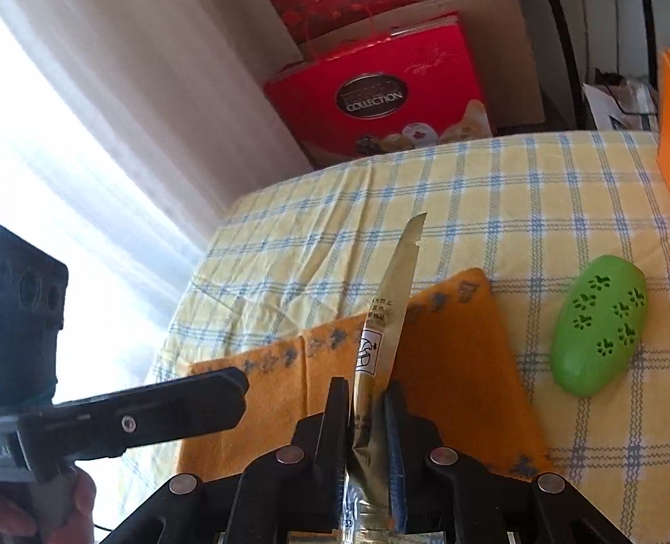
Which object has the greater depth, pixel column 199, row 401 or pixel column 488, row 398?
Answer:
My answer is pixel column 488, row 398.
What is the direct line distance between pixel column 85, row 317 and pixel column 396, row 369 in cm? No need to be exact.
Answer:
roughly 44 centimetres
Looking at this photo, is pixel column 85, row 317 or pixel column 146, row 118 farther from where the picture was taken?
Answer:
That would be pixel column 85, row 317.
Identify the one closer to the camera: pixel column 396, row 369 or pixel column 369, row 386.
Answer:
Pixel column 369, row 386, it seems.
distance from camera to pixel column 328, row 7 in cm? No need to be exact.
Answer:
Somewhere near 44 centimetres.
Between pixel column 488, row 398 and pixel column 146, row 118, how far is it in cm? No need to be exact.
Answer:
It's about 42 centimetres.
